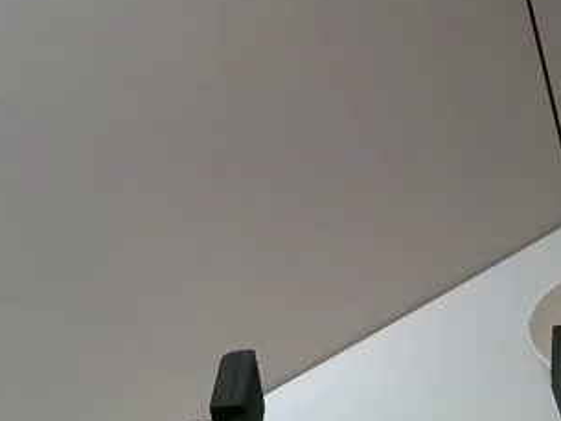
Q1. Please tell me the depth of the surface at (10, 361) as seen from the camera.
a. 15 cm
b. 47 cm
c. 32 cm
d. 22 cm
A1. b.

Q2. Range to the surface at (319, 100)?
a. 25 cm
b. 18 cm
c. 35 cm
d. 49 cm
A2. d.

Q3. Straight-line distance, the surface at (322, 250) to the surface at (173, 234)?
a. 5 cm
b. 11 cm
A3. b.

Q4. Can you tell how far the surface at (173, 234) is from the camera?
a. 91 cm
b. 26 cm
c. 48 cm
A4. c.

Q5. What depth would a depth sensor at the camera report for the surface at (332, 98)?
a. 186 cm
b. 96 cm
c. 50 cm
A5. c.

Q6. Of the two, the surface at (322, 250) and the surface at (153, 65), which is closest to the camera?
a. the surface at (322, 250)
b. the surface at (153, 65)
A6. b.

